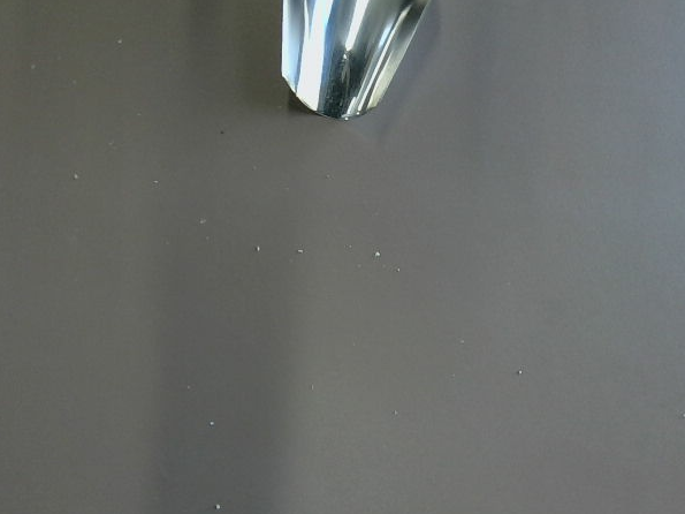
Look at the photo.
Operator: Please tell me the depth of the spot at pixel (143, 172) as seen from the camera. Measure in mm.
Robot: approx. 372 mm
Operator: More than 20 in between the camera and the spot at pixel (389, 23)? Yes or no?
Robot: no
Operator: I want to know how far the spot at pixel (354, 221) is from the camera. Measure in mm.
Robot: approx. 364 mm
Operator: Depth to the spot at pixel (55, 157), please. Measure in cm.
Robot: approx. 37.6 cm
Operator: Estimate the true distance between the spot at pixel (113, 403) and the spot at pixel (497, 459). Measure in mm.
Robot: approx. 266 mm
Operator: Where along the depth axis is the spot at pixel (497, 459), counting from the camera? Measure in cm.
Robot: approx. 35.8 cm
